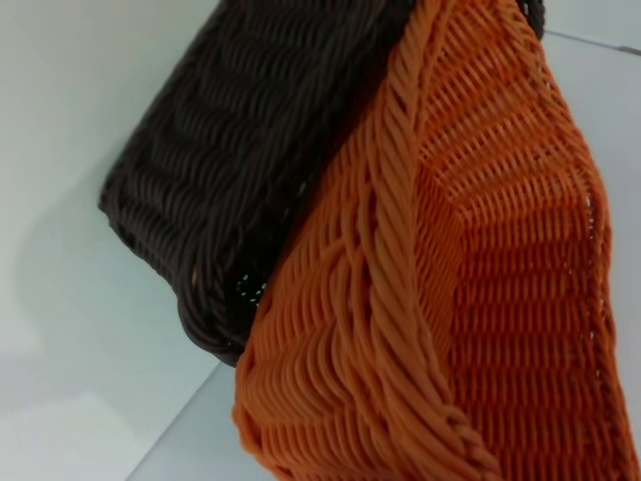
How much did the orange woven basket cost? Can't tell from the photo.
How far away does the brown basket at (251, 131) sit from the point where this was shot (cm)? 25.0 cm
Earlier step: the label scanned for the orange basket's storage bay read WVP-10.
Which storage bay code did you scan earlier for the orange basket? WVP-10
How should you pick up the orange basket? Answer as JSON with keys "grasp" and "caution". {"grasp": "pinch the thick braided rim", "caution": "use moderate force so the weave is not crushed, and avoid dragging the dark basket beside it"}
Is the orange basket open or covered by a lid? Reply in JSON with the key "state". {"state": "open"}
